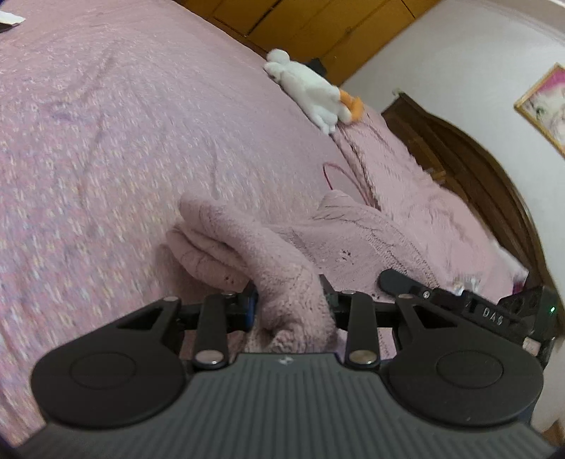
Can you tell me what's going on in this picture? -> A black gripper is pinching a bunched-up fold of a pink patterned cover on a bed, seen at a tilt, with a white soft item and a wooden headboard in the background.
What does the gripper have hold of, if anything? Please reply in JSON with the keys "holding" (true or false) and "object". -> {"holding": true, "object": "bunched-up pink patterned fabric"}
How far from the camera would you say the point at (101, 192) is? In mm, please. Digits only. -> 215
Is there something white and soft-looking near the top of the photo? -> Yes, there is.
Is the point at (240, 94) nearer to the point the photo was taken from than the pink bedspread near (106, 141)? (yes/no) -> no
